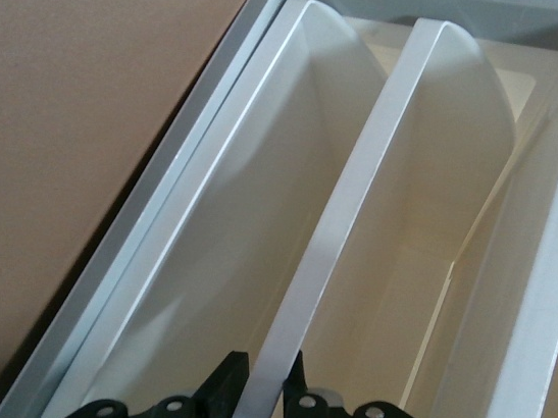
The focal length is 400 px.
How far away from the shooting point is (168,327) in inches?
7.65

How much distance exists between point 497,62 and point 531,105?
0.03m

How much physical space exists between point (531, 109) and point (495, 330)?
0.12 meters

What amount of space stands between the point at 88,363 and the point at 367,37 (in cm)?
19.5

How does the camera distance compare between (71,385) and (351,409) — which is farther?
(351,409)

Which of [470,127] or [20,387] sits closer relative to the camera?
[20,387]

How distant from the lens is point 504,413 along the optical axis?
0.10 m

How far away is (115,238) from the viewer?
0.16 meters

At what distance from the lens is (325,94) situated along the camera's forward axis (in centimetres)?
24.1

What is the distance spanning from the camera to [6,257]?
13.1 cm

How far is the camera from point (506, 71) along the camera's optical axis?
0.18 meters

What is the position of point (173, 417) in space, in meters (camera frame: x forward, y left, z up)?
(0.107, 0.029, -0.057)

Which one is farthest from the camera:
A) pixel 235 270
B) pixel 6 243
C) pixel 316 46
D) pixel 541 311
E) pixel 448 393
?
pixel 235 270

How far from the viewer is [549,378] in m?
0.10

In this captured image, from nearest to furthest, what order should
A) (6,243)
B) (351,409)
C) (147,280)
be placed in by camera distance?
(6,243) < (147,280) < (351,409)

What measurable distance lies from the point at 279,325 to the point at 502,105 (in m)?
0.16

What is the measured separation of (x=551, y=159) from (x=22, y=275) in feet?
0.65

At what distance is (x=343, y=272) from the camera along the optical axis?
0.20 metres

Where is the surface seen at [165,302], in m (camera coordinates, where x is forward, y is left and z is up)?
(0.180, 0.052, -0.043)

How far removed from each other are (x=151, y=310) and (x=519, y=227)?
158 mm

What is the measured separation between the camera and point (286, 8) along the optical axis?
0.20m

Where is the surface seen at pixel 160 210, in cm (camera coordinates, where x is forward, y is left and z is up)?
(16.6, 4.9, -0.1)

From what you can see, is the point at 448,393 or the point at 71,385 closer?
the point at 71,385
